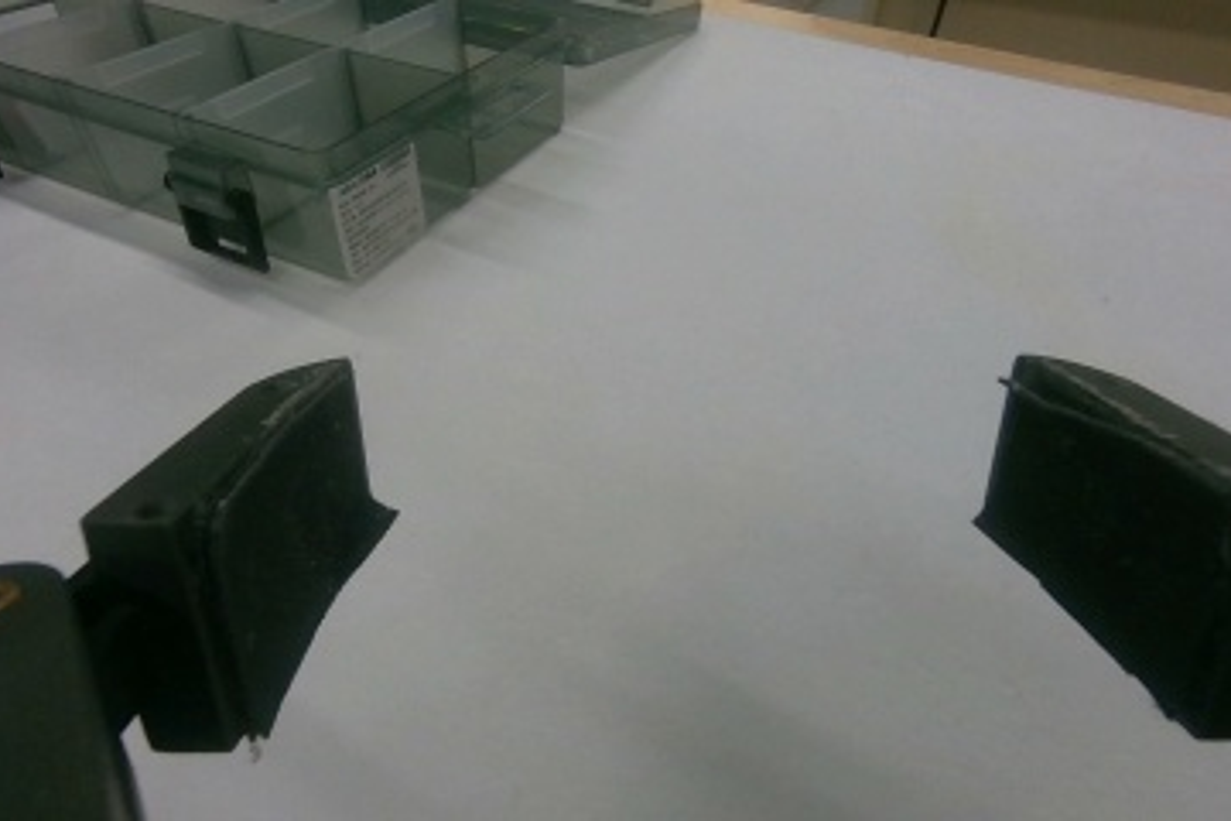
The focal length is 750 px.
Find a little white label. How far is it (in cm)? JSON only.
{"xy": [377, 200], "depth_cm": 21.1}
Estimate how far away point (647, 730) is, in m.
0.13
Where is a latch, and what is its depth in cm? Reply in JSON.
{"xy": [210, 186], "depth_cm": 19.9}
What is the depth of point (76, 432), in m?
0.18
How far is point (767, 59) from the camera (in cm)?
35.9
